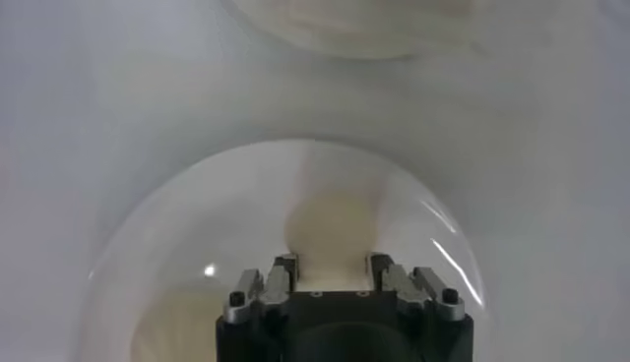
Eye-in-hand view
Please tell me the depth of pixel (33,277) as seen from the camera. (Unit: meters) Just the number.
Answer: 0.242
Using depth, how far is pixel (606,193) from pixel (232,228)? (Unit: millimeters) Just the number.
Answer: 350
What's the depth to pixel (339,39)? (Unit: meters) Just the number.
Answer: 0.268
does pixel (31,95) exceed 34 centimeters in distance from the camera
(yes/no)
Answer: no
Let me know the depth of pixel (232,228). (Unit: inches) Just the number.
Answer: 10.0
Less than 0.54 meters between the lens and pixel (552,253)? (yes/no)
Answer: yes
